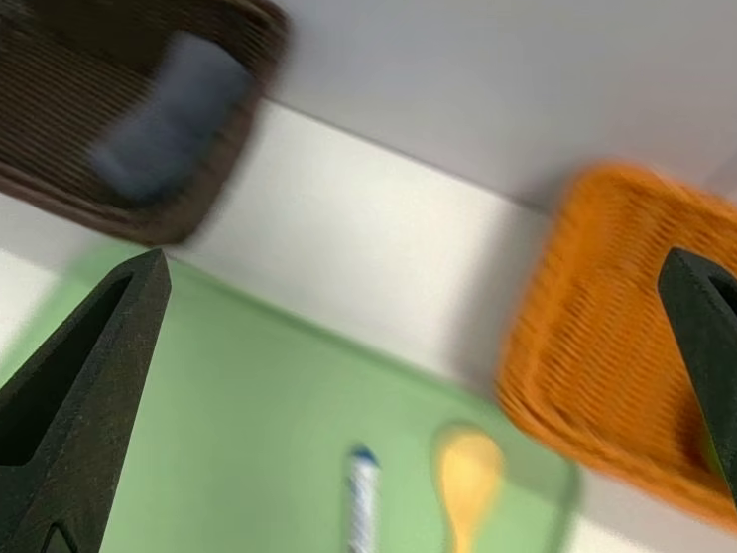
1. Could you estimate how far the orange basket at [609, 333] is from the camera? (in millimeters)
466 mm.
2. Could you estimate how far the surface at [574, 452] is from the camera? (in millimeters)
348 mm.
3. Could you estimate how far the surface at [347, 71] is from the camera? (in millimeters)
472 mm.
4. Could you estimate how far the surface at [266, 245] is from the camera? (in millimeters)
484 mm.
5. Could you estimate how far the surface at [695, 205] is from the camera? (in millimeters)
420 mm.
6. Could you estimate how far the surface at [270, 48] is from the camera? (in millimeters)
427 mm.
